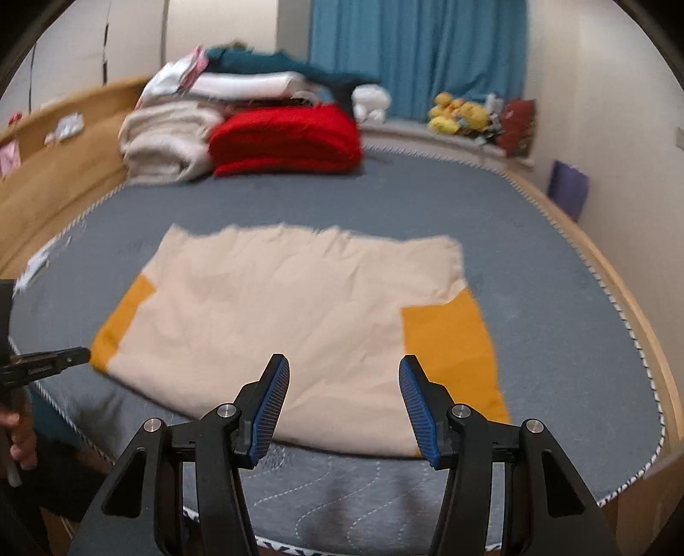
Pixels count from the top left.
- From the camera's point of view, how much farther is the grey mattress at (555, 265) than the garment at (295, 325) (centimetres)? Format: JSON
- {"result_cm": 19.6}
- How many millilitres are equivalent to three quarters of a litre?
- Three quarters of a litre is equivalent to 750 millilitres.
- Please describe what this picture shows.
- A black gripper with blue pads faces a cream and mustard-yellow cloth spread on a grey padded surface, with folded bedding, stuffed toys and a blue curtain in the background.
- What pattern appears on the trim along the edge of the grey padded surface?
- The trim has a pattern of alternating dark and light stripes.
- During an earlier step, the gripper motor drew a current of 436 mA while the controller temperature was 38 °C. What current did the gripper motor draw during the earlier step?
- 436 mA
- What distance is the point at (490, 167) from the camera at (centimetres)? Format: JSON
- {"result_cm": 117.8}
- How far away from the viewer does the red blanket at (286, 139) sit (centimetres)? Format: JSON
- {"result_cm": 78.3}
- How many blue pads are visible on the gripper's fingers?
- There are two blue pads on the gripper's fingers.
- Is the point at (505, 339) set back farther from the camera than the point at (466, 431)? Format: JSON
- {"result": true}
